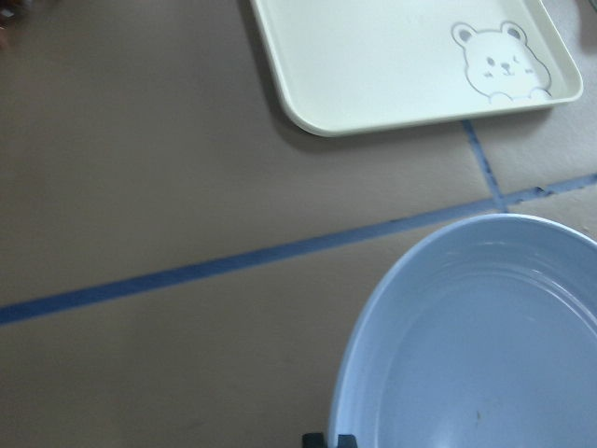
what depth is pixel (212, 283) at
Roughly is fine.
0.27 meters
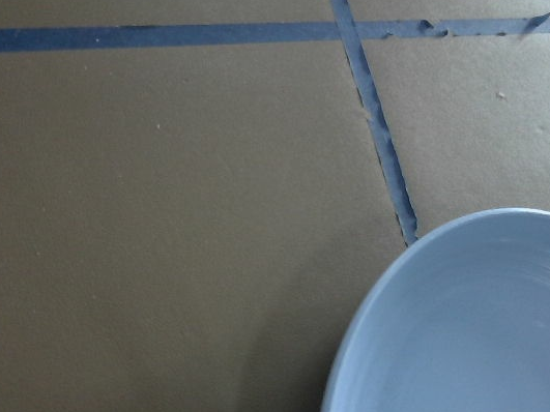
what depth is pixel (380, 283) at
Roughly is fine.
0.18 meters
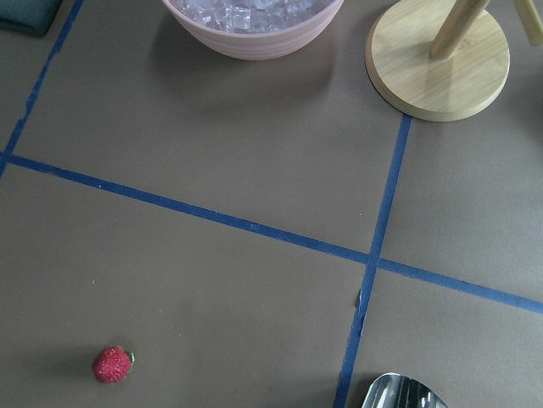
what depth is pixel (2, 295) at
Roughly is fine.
0.38 meters
